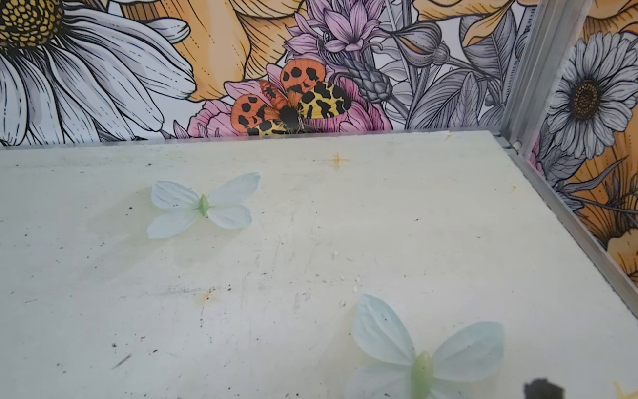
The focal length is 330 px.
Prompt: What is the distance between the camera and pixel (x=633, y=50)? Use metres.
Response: Roughly 0.272 metres from the viewpoint.

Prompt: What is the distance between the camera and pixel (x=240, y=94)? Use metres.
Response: Roughly 0.420 metres from the viewpoint.

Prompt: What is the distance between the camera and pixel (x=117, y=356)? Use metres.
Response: Roughly 0.216 metres from the viewpoint.

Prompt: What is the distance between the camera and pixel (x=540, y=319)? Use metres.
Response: Roughly 0.205 metres from the viewpoint.

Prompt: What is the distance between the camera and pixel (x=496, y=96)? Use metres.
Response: Roughly 0.416 metres from the viewpoint.

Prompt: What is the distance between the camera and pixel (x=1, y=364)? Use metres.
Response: Roughly 0.221 metres from the viewpoint.

